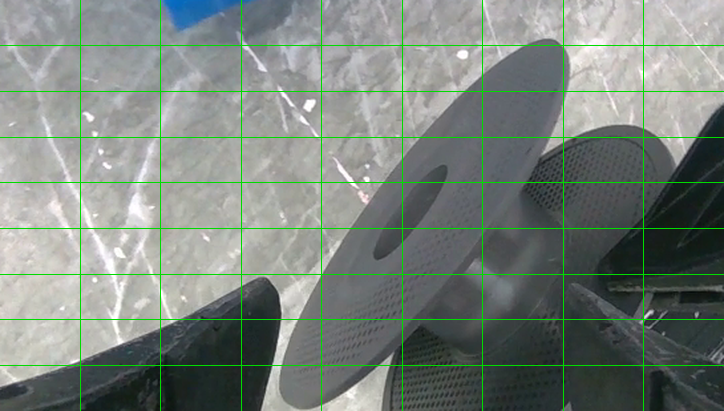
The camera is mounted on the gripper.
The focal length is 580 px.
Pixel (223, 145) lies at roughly 37.3 cm from the camera.
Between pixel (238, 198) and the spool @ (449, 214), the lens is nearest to the spool @ (449, 214).
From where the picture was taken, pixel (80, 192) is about 36.0 cm away.
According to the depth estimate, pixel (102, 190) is 36.1 cm from the camera.
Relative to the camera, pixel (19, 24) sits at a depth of 36.5 cm.
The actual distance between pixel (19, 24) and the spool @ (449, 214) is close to 30.0 cm.
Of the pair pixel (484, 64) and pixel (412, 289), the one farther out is pixel (484, 64).
